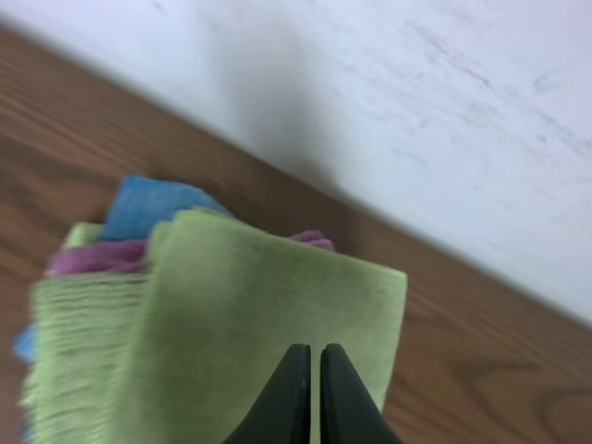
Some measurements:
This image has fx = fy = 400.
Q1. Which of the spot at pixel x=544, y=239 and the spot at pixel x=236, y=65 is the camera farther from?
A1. The spot at pixel x=544, y=239.

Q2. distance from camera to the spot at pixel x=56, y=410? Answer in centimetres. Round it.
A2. 14 cm.

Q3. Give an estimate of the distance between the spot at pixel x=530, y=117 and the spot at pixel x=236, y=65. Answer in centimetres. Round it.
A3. 22 cm.

